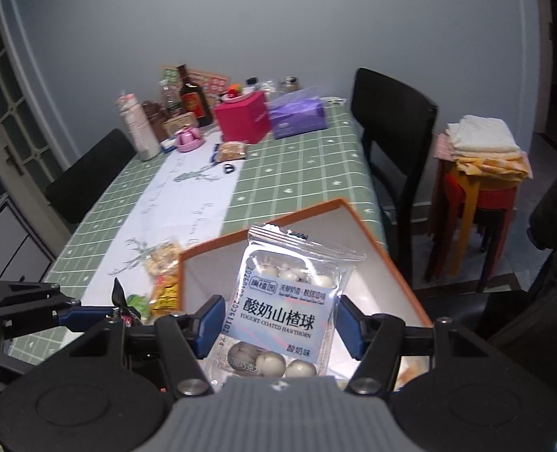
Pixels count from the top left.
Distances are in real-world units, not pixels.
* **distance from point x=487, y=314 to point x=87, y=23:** 1.669m.
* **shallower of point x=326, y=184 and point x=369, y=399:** Point x=369, y=399.
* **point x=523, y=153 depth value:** 0.685m.
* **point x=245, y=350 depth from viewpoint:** 0.130m.
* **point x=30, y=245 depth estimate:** 1.588m.
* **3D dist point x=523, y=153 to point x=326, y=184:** 0.726m.
